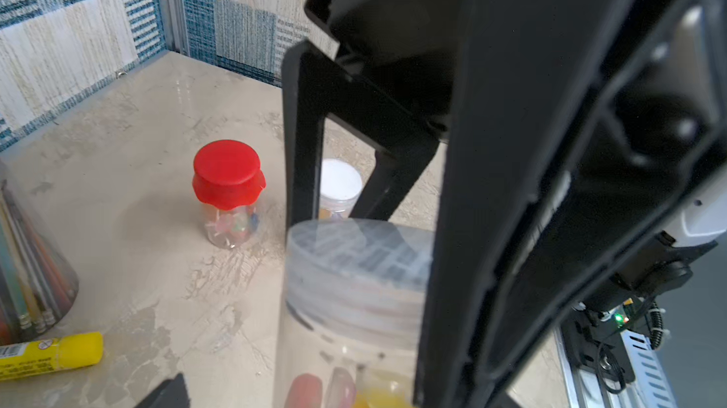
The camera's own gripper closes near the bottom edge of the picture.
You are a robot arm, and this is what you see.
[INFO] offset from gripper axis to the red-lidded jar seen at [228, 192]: 9.9 cm to the left; 3.9 cm down
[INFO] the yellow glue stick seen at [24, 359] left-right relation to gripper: left
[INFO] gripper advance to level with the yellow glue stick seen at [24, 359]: 11.6 cm
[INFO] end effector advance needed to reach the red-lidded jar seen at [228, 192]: 22.8 cm
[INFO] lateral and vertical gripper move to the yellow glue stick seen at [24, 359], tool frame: 23.6 cm to the left; 12.2 cm down
